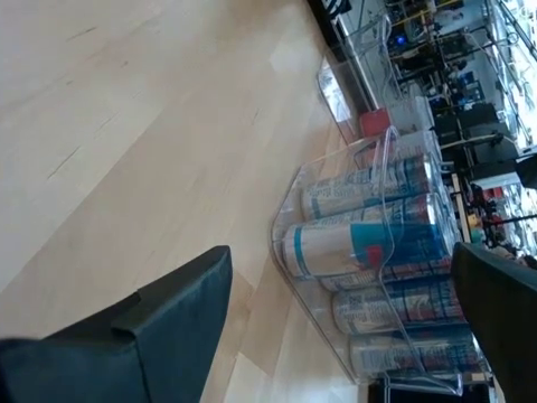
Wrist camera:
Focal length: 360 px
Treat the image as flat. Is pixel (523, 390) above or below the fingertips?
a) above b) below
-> b
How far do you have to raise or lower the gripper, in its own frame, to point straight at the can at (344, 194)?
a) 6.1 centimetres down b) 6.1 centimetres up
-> a
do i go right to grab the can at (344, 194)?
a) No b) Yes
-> b
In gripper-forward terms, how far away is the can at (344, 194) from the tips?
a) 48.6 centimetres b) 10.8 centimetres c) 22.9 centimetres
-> c
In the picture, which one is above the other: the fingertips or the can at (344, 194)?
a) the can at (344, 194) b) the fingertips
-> a
